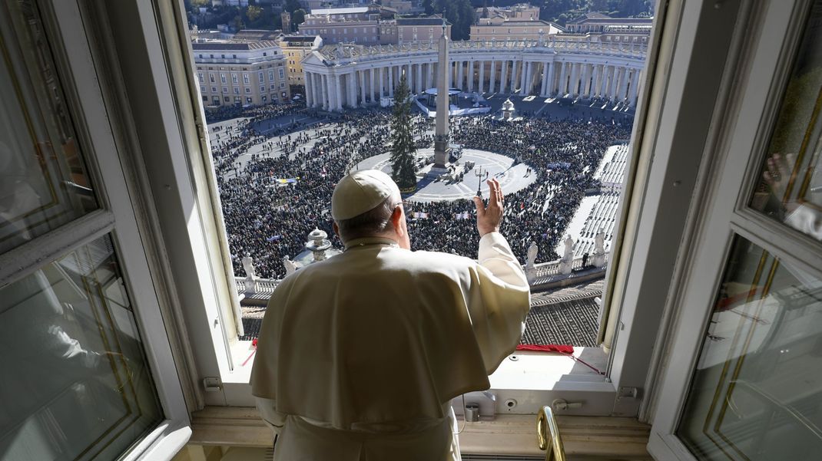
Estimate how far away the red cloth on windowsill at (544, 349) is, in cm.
151.0
